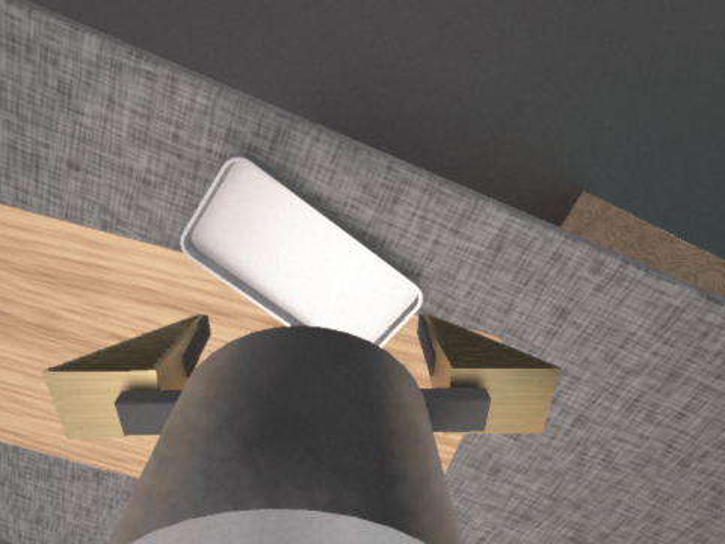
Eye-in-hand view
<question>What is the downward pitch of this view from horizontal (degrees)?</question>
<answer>67 degrees</answer>
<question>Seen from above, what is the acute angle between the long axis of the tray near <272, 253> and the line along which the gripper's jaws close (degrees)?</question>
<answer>36 degrees</answer>
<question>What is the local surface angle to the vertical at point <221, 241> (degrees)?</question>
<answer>90 degrees</answer>
